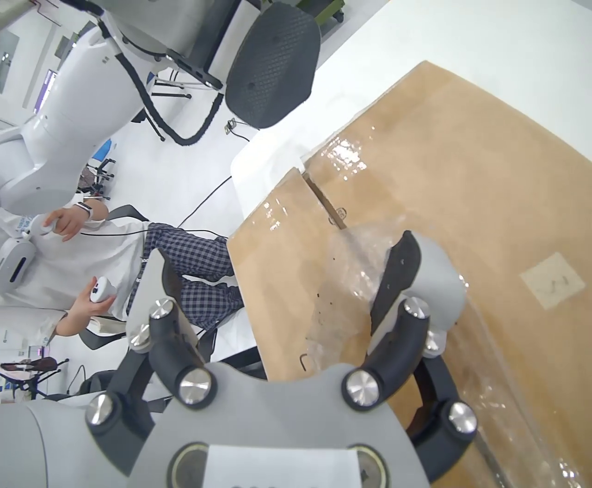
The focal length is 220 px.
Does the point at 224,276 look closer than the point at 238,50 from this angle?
No

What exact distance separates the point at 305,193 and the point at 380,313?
0.122 meters

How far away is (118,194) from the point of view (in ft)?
9.036

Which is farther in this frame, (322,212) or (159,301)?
(322,212)

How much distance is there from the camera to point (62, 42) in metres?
3.297

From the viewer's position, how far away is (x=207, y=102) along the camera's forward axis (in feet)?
6.824

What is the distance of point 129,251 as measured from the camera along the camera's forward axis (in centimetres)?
74.2

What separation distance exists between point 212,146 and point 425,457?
2.018m

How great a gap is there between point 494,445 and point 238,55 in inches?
9.03

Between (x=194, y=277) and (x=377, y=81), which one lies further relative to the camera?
(x=194, y=277)

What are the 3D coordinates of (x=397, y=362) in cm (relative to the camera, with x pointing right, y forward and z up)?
(3.3, 6.1, -3.6)

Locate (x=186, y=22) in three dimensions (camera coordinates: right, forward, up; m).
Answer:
(-0.052, 0.113, 0.117)

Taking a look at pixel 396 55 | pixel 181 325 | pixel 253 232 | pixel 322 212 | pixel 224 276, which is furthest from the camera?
pixel 224 276

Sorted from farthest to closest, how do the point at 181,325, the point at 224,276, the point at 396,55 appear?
1. the point at 224,276
2. the point at 396,55
3. the point at 181,325

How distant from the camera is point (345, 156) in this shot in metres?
0.170

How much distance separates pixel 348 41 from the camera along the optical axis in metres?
0.400

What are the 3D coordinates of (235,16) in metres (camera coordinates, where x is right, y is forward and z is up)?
(-0.024, 0.106, 0.112)

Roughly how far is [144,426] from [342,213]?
0.489 ft

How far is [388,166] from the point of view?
5.83 inches

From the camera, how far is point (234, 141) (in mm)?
1638

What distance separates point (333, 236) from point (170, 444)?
0.454ft

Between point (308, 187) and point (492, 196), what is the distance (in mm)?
120

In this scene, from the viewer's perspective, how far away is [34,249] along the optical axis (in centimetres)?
61.9
